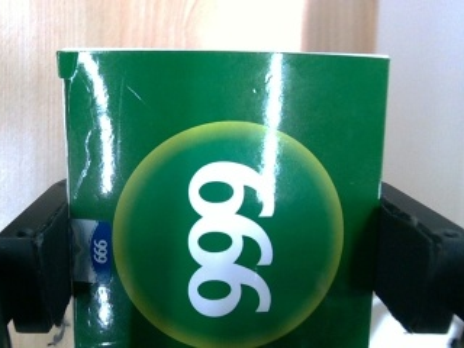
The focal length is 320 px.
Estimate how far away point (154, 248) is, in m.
0.078
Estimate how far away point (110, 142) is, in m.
0.074
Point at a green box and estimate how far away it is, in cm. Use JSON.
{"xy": [226, 141], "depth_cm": 7.5}
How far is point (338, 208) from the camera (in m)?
0.078
